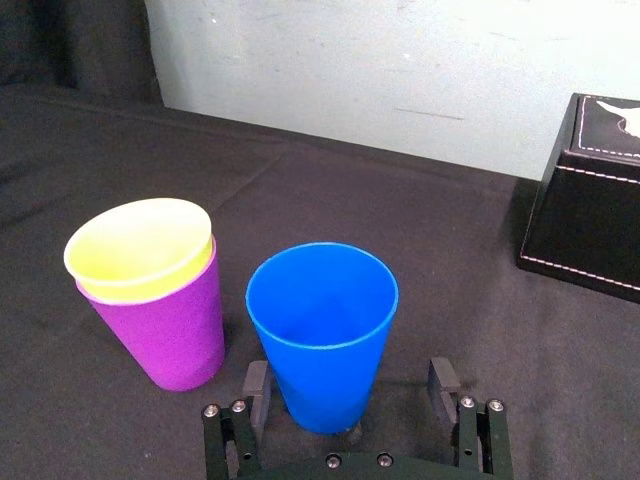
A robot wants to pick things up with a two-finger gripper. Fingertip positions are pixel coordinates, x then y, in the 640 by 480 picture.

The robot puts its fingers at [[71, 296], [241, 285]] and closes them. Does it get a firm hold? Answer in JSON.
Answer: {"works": true}

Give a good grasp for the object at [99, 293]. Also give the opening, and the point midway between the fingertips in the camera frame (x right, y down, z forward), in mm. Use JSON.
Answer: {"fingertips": [[66, 316], [238, 254]], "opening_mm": 85, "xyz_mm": [-83, 19, 197]}

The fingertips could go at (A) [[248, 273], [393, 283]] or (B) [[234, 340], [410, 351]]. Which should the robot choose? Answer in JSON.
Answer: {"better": "B", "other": "slips"}

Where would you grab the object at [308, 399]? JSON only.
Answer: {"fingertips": [[231, 335], [414, 330]]}

